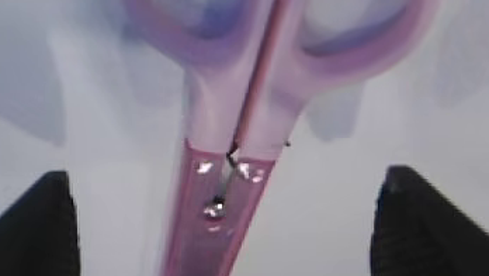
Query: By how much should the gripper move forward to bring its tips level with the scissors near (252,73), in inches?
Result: 0.5 in
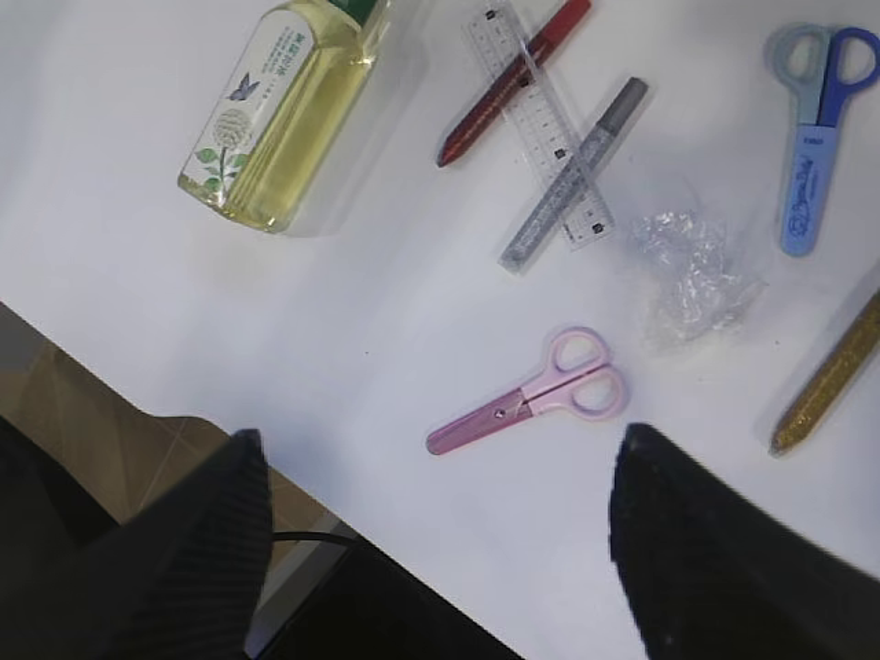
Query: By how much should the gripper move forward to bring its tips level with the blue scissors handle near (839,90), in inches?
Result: 10.5 in
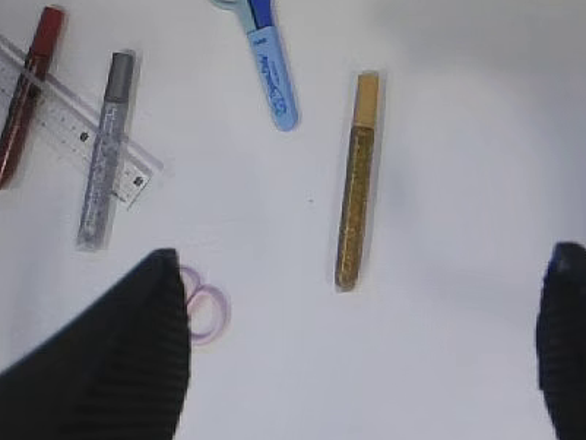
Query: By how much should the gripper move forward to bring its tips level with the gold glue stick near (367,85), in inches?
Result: 12.1 in
